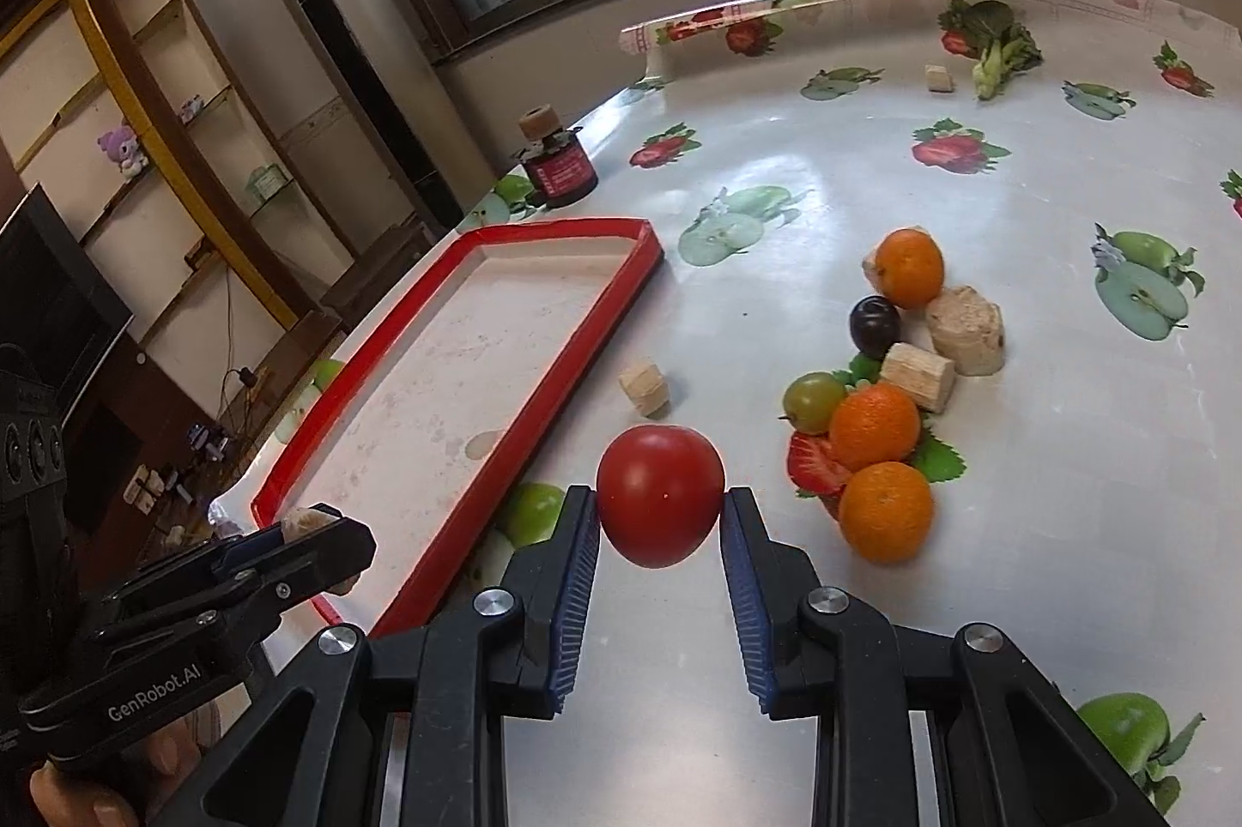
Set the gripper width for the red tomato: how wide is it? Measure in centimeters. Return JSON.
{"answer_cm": 2.8}
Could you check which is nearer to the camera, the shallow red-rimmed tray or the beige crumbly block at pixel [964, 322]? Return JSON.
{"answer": "beige crumbly block"}
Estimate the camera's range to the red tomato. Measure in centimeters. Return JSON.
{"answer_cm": 11.3}
